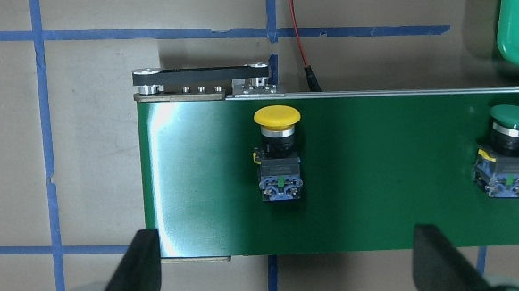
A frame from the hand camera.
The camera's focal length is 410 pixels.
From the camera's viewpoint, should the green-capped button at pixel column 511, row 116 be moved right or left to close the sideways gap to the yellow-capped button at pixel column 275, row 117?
Left.
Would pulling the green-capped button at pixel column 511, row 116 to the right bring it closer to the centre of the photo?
No.
